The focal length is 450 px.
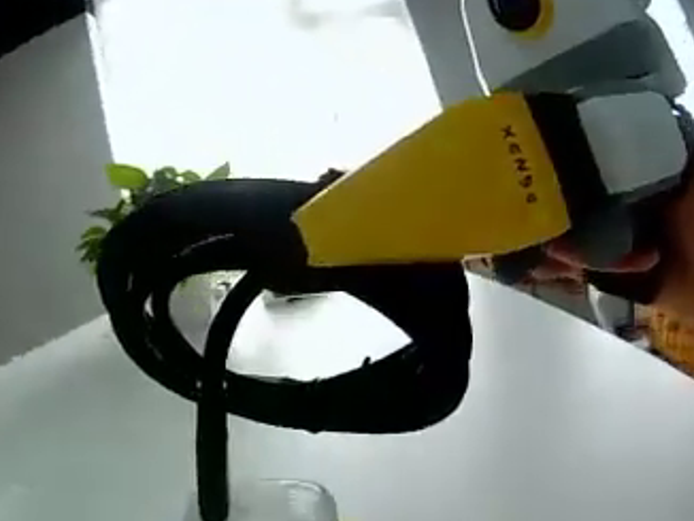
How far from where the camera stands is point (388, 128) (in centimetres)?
224.4

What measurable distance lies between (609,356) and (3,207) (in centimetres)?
269.8

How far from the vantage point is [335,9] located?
7.124 ft

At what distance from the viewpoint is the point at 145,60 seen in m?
2.059

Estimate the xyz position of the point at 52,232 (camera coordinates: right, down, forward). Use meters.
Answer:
(-1.536, -0.211, 2.029)

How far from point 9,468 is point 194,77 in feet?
7.133

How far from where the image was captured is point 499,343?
0.452m

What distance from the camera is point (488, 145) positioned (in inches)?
3.35

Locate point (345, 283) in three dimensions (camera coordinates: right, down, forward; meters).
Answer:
(0.000, 0.005, 0.096)

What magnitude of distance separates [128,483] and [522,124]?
33.4cm

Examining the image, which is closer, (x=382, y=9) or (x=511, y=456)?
(x=511, y=456)

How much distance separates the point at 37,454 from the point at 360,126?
2112mm

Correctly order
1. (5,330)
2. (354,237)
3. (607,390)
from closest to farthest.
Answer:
(354,237)
(607,390)
(5,330)

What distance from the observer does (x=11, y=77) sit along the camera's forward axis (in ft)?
6.365

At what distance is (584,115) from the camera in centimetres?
9.3

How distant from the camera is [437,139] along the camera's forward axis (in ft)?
0.276

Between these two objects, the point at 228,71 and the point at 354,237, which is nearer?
the point at 354,237

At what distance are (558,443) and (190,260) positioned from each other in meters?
0.258

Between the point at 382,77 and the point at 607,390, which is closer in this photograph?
the point at 607,390

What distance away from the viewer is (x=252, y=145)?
7.060 feet

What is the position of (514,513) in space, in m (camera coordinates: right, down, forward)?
(0.093, 0.122, 0.194)

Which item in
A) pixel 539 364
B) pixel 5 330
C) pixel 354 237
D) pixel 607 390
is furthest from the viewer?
pixel 5 330

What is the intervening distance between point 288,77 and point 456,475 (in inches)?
87.38
